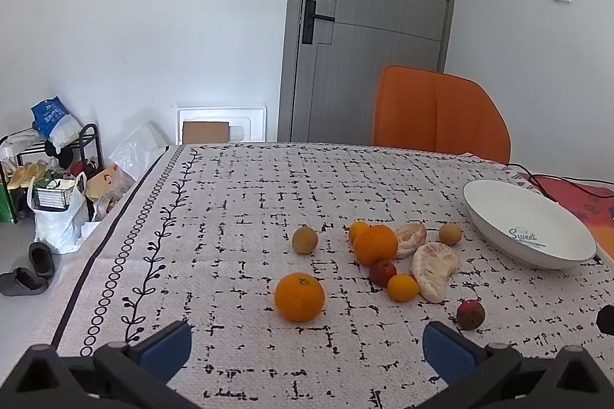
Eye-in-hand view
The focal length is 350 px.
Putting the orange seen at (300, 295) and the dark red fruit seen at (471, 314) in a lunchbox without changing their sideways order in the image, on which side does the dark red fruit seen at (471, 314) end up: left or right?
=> right
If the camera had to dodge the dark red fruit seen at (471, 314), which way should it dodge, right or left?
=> left
